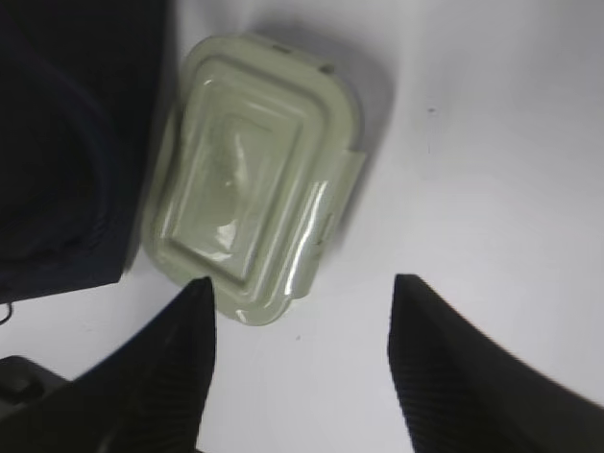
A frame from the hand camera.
<question>How far does the point at (488, 294) lie from the point of view of this shot? Reply in plain English.</question>
<answer>Close to 25.5 cm.</answer>
<question>So how far is the point at (454, 184) from the point at (488, 294)? Reply in plain English.</question>
<answer>Best guess: 6.2 cm.</answer>
<question>If I'm looking through this camera, how far away is the point at (454, 184)? Reply in plain English.</question>
<answer>Looks like 25.3 cm.</answer>
<question>whats closer to the camera the point at (115, 24) or the point at (315, 382)
Reply in plain English.</question>
<answer>The point at (115, 24), by the look of it.</answer>
<question>how far away is the point at (104, 202) from the camera in this shot
Reply in plain English.</question>
<answer>About 24.4 cm from the camera.</answer>
